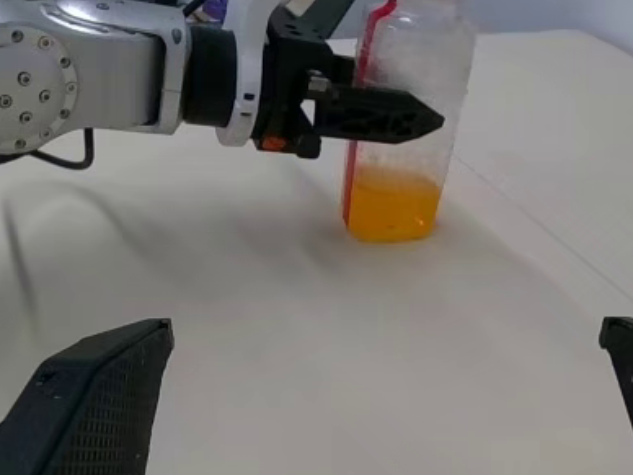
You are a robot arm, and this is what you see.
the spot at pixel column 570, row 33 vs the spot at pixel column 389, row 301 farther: spot at pixel column 570, row 33
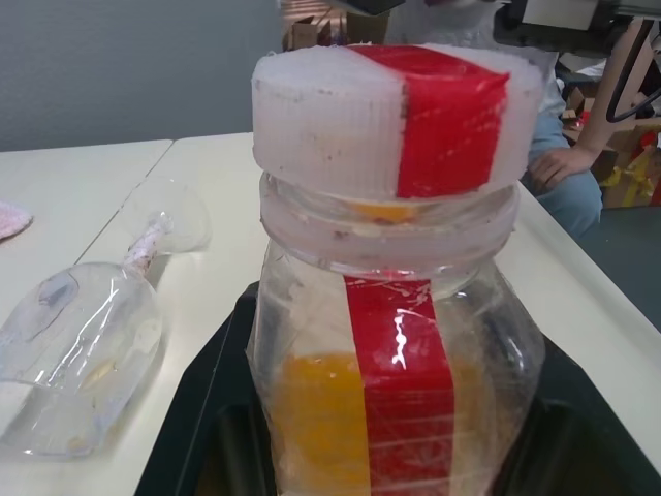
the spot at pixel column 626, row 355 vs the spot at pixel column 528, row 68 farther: spot at pixel column 626, row 355
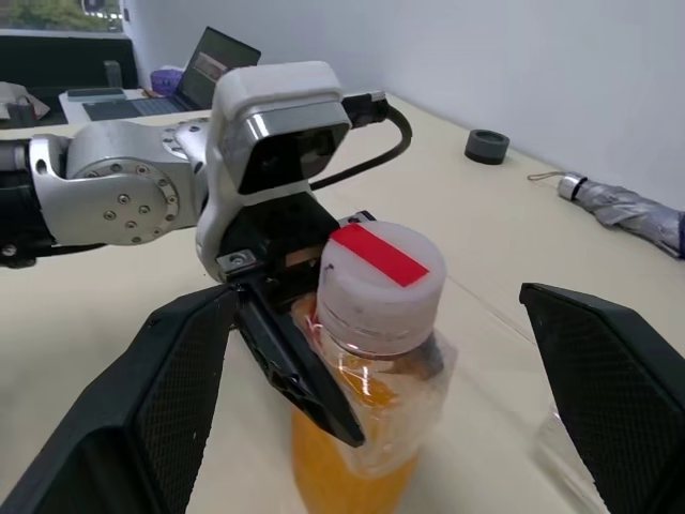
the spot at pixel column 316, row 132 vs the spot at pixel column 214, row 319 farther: spot at pixel column 316, row 132
